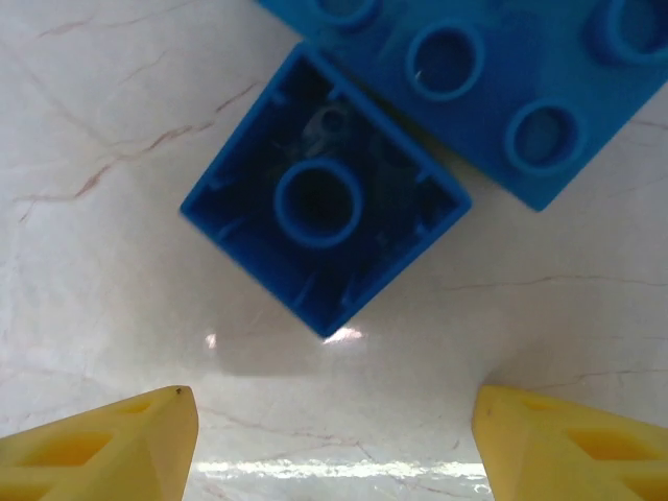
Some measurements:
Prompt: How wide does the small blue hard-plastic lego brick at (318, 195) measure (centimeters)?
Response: 3.1 cm

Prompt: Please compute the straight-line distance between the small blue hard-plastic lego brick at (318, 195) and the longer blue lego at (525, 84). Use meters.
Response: 0.034 m

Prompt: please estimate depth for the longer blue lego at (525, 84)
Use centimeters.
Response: 5.2 cm

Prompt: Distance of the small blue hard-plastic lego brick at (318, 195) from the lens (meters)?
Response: 0.070 m

